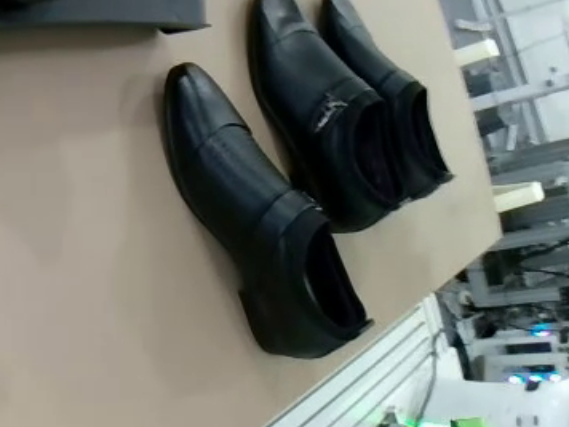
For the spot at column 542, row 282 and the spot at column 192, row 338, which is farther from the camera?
the spot at column 542, row 282
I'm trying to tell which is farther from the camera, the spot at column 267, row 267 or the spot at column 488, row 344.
the spot at column 488, row 344
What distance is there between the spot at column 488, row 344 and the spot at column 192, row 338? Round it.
approximately 254 centimetres
